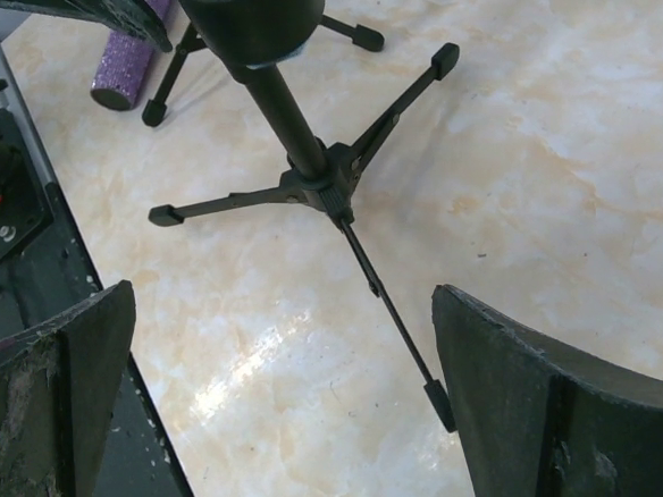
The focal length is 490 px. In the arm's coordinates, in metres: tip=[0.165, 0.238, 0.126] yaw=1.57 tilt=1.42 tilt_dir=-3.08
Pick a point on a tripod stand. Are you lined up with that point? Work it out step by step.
Tripod stand: pixel (364, 36)
Going straight down, the gripper lands at: (381, 382)
Offset right in the picture: about 0.015 m, ignoring height (the point only appears left of the landing spot because of the viewpoint)
Offset up in the picture: about 0.223 m
Picture right, in the arm's axes = (cos(yaw), sin(yaw)) = (cos(1.57), sin(1.57)) = (0.001, 1.000)
Picture up, in the arm's axes = (-sin(yaw), cos(yaw)) = (-1.000, 0.001)
Move = offset right * picture right + offset up * picture up = 0.015 * (0.001, 1.000) + 0.223 * (-1.000, 0.001) = (-0.223, 0.015) m
Goal = tip + move = (0.165, 0.238) + (-0.223, 0.015) = (-0.058, 0.253) m
Length of the move = sqrt((-0.223)^2 + 0.015^2) = 0.224 m
Lined up (within 0.02 m)? 0.224 >= 0.02, so no
